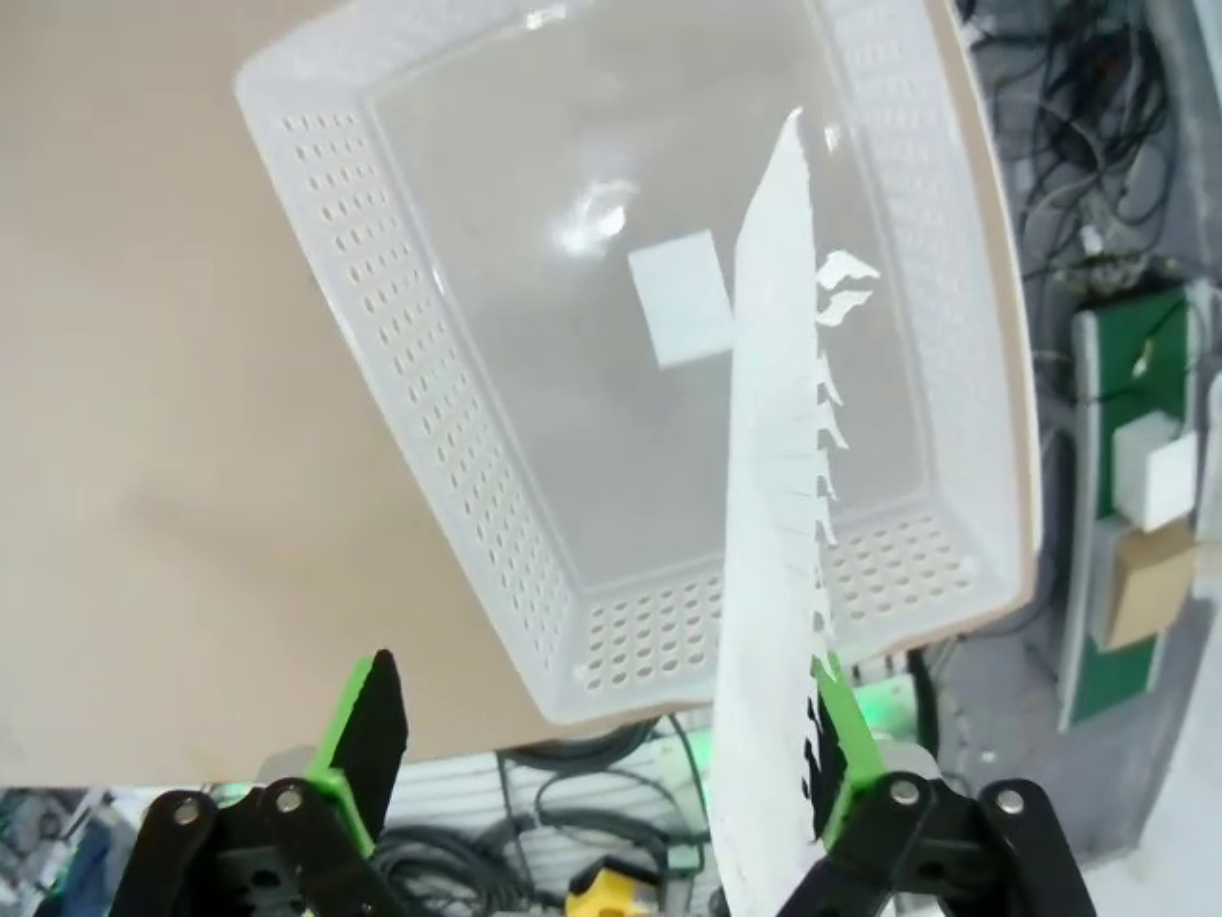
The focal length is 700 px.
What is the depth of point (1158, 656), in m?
1.19
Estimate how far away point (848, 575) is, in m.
0.30
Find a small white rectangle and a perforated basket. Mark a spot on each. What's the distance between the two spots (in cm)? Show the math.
Small white rectangle: pixel (678, 297), depth ≈ 28.0 cm
Perforated basket: pixel (478, 478), depth ≈ 27.6 cm
Difference across the image ≈ 11.0 cm
Depth difference = 28.0 - 27.6 = 0.4 cm
Straight-line distance = √(difference across the image² + depth difference²) = √(11.0² + 0.4²) = 11.0 cm
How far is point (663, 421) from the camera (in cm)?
30.6
